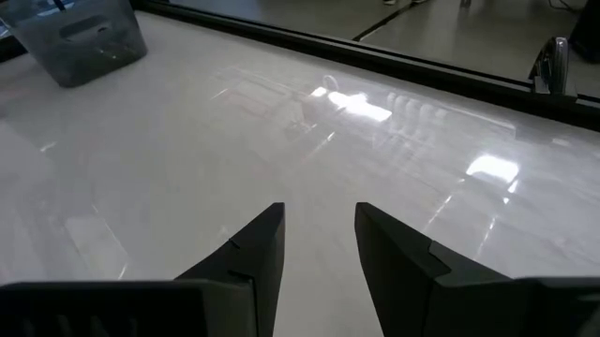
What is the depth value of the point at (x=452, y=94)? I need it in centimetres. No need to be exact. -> 27 centimetres.
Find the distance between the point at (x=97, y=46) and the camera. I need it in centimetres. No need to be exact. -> 39 centimetres.
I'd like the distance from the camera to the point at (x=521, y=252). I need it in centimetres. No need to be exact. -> 17 centimetres.
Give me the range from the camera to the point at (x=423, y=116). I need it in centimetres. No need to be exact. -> 26 centimetres.
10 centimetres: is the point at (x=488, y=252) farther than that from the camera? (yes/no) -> Yes.
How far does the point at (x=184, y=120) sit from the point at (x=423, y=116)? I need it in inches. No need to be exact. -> 9 inches.
